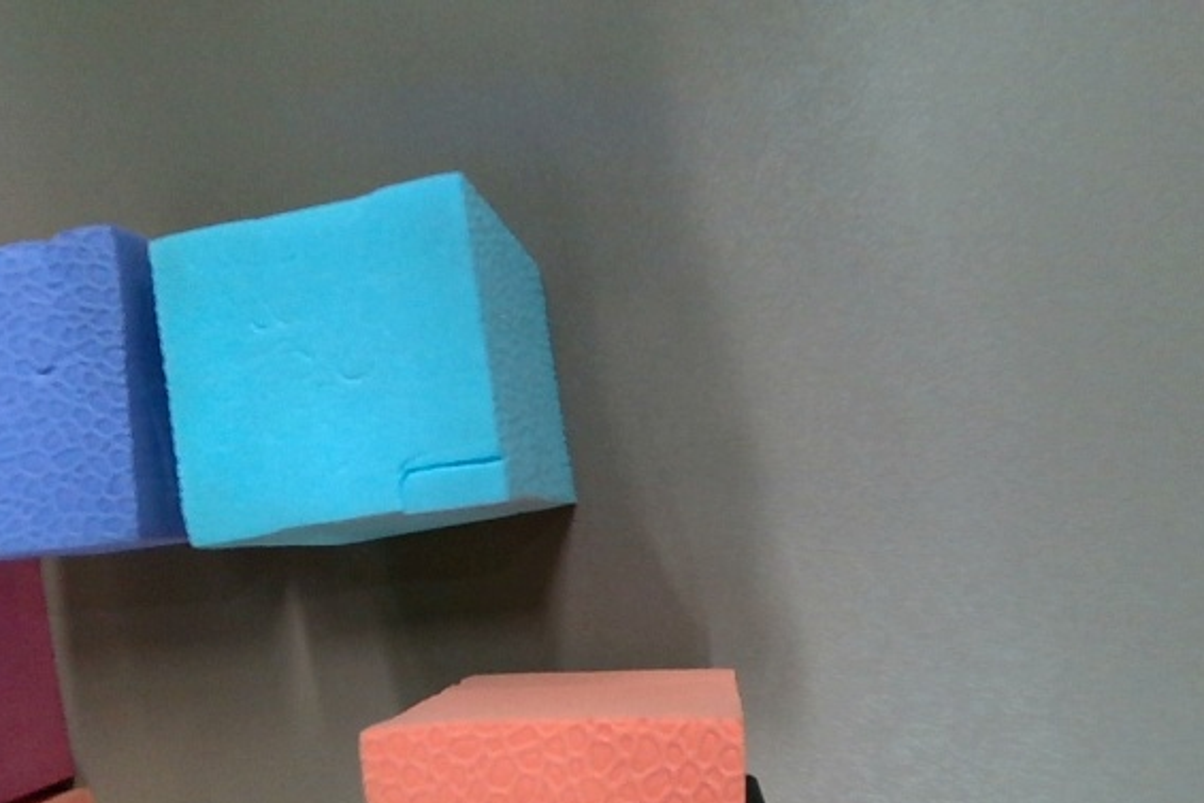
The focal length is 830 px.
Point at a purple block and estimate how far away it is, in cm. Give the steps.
Pixel: (58, 405)
Edge pixels: (35, 241), (66, 552)
Size in the image = √((66 - 35)² + (552 - 241)²) = 313 px
Physical size ≈ 5.9 cm
Distance = focal length · physical size / size in the image = 830 · 5.9 / 313 = 15.6 cm
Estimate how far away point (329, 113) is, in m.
0.210
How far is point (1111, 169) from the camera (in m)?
0.188
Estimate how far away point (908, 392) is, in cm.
19.2
